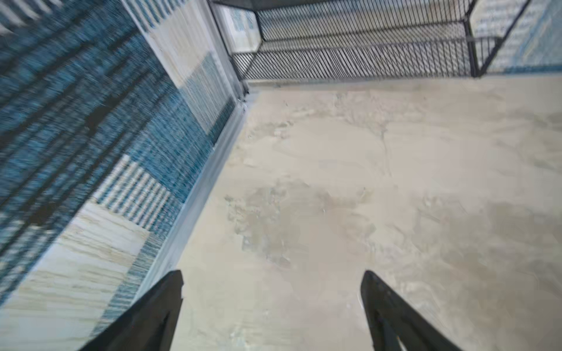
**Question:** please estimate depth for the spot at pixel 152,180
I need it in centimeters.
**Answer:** Roughly 32.2 cm.

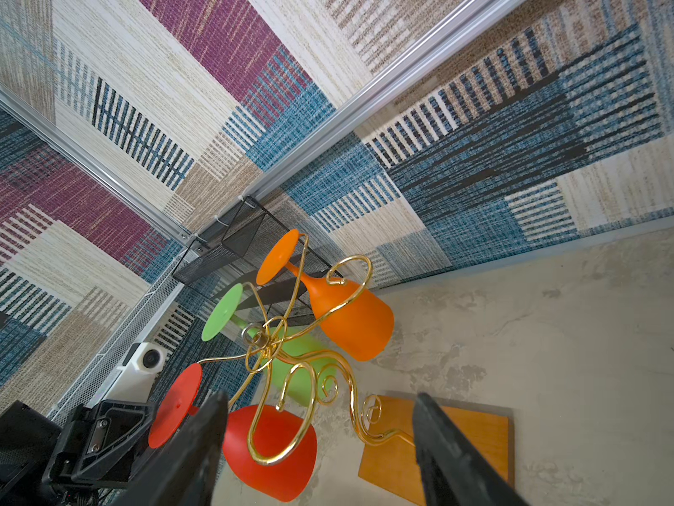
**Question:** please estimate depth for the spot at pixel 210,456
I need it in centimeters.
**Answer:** Roughly 8.1 cm.

